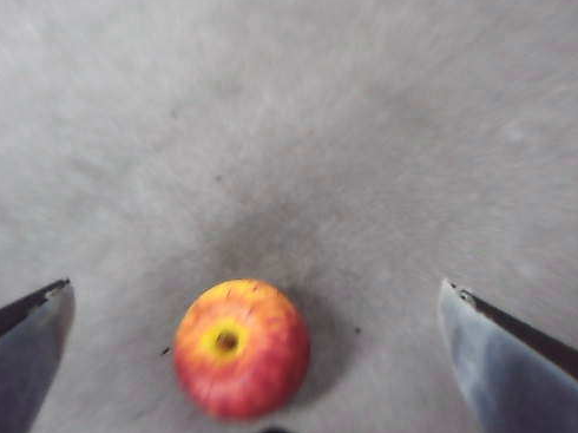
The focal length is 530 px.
**Question:** My camera shows the apple at (242, 347); should I move up or down in this frame to point straight at it?
[A] down [B] up
**Answer:** [A]

**Question:** Please say if the apple at (242, 347) is on the left or right of the tool.
[A] left [B] right
**Answer:** [A]

**Question:** Along the gripper's pointing direction, how far is the fingertip plane from the apple at (242, 347)?
[A] 20.6cm [B] 10.4cm
**Answer:** [B]

